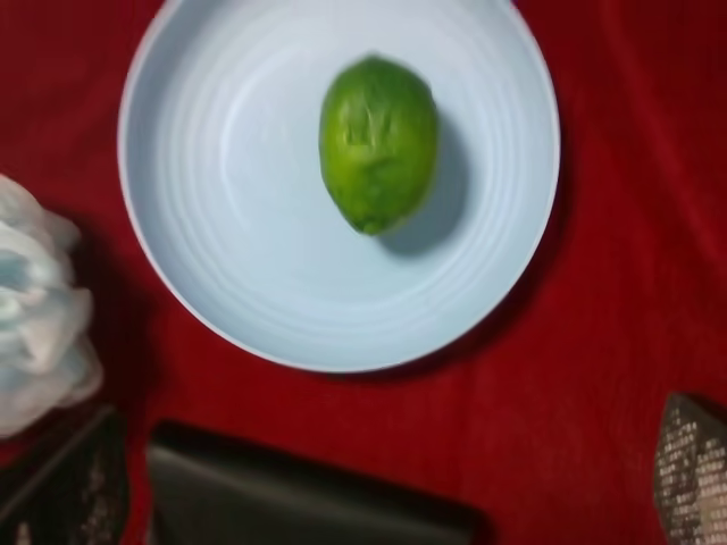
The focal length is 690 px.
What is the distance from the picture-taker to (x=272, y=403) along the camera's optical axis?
0.388 m

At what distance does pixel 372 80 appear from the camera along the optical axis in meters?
0.326

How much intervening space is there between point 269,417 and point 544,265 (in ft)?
0.574

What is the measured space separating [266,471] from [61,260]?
149mm

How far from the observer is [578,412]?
0.384m

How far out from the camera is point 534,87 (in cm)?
35.6

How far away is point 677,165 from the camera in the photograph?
382 millimetres

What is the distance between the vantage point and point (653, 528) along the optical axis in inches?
15.03

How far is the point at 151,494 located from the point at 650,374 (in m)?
0.281

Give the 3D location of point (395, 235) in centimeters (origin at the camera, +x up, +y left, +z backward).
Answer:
(2.1, -1.7, -38.4)

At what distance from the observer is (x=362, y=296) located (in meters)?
0.383

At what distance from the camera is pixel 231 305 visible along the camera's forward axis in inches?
14.66

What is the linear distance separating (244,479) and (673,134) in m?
0.296

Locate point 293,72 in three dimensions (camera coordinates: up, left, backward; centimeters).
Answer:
(11.1, 4.0, -38.3)

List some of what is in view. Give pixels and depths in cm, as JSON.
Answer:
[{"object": "fruit", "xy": [377, 141], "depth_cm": 32.1}, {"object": "plate", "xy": [251, 261], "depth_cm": 38.2}]

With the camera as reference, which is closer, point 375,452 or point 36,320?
point 36,320
